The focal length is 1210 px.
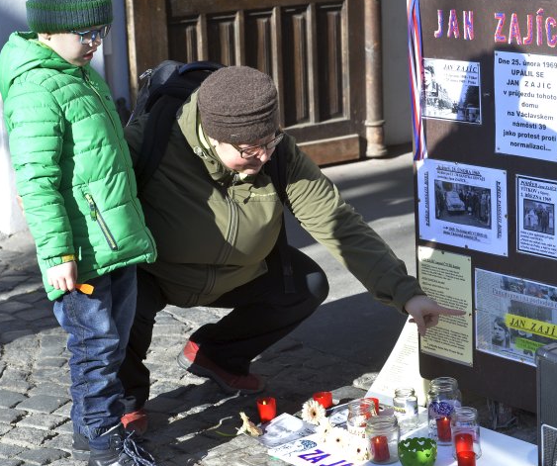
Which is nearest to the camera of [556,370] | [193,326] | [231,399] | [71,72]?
[556,370]

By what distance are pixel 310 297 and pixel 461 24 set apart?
3.86ft

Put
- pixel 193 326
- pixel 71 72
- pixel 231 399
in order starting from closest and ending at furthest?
pixel 71 72, pixel 231 399, pixel 193 326

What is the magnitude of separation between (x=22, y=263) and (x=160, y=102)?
245 cm

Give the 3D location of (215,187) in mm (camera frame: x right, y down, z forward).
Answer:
(-213, -153, 4060)

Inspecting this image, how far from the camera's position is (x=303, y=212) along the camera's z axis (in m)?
4.21

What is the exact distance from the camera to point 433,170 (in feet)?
13.5

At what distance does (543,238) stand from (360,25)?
4.44 metres

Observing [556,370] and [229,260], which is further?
[229,260]

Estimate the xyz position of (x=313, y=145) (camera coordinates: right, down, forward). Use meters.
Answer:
(0.23, -0.57, 7.93)

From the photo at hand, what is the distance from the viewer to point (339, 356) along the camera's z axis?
5.02 m

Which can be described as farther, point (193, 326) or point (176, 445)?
point (193, 326)

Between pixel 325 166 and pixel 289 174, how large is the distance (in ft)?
13.0

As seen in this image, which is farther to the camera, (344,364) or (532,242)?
(344,364)

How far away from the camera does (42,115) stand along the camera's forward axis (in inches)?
139

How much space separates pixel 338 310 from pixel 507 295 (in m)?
1.64

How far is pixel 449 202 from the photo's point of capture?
411 cm

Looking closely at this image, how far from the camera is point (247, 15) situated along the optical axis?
7612 mm

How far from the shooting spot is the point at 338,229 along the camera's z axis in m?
4.20

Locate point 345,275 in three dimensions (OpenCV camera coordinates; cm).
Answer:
(34, 21, 606)

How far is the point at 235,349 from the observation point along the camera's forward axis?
4575 mm

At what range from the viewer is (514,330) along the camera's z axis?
4.04 m

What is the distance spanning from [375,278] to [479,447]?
0.66 metres
